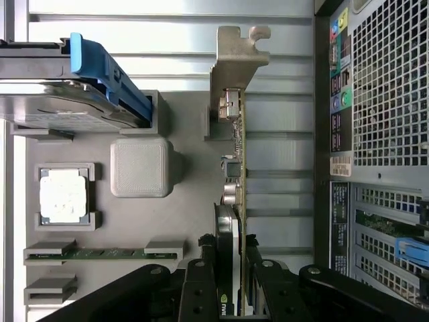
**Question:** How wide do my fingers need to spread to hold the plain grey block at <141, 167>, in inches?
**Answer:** about 1.1 in

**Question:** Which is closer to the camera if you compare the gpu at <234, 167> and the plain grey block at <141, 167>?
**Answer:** the plain grey block

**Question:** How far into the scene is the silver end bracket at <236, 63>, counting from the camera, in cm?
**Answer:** about 11.6 cm

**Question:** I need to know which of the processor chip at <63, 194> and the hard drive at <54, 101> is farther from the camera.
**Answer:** the processor chip

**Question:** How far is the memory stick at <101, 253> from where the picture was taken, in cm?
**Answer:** about 24.6 cm

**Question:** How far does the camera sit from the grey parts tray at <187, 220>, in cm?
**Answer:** about 26.6 cm

